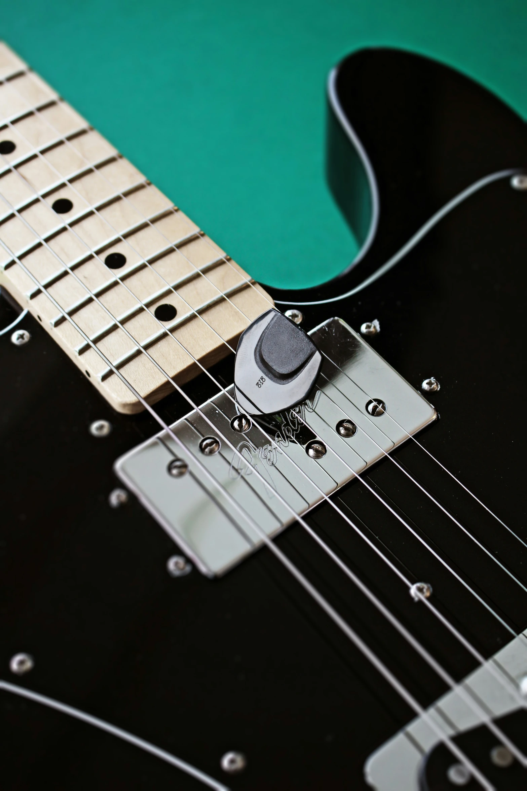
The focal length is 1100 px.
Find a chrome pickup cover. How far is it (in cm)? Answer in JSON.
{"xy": [276, 456], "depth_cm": 28.8}
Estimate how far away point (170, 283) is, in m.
0.319
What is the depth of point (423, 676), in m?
0.261
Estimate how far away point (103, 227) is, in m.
0.330
